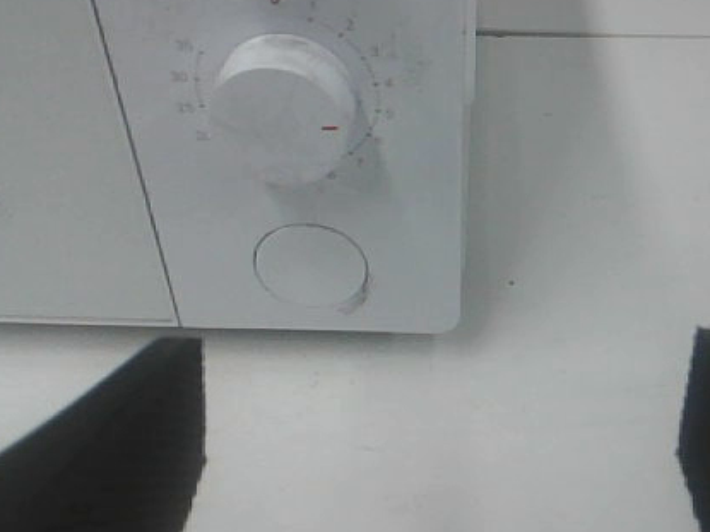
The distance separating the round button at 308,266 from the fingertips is 15 cm.
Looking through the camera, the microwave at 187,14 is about 22 cm away.
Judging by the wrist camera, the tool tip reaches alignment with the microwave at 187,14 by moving up.
